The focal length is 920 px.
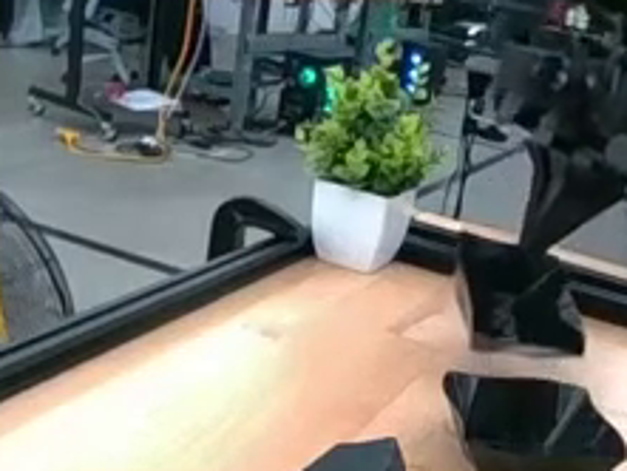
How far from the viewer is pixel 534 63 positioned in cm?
55.5

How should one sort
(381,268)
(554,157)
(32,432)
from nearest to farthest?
(32,432), (554,157), (381,268)

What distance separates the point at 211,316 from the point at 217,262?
70 mm

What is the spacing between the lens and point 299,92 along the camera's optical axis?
5340 millimetres

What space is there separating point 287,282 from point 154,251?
8.609 ft

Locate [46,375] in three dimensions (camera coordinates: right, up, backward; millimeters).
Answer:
(-144, -78, -528)

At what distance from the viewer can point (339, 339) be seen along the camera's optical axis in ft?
2.08

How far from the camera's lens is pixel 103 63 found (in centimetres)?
502.4

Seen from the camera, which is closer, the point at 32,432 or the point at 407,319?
the point at 32,432

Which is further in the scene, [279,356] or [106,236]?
[106,236]

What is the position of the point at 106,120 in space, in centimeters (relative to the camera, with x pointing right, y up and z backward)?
(-98.3, 55.1, -471.9)

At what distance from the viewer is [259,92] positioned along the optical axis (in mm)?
5313

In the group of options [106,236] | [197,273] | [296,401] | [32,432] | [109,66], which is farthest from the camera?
[109,66]

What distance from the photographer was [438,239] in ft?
2.76

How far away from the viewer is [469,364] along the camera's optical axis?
617 mm

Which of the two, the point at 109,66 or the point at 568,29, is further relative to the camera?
the point at 109,66

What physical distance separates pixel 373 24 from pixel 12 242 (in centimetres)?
375.8

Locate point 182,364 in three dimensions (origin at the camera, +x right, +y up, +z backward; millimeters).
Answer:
(-76, -78, -565)

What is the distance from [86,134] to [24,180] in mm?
857

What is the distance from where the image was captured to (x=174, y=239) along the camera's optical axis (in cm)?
346.4

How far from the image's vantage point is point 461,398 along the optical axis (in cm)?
48.3

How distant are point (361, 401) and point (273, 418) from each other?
0.06 metres

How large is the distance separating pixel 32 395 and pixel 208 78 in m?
4.67
